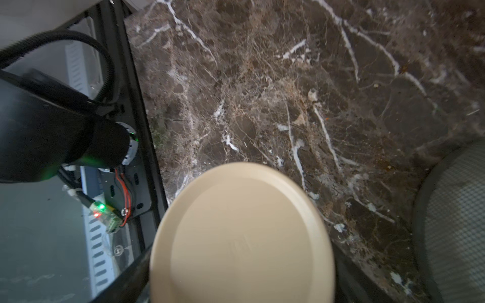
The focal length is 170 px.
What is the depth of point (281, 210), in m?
0.08
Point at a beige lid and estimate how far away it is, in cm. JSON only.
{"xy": [241, 245], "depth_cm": 7.4}
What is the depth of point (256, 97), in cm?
23.7
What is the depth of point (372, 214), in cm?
18.3
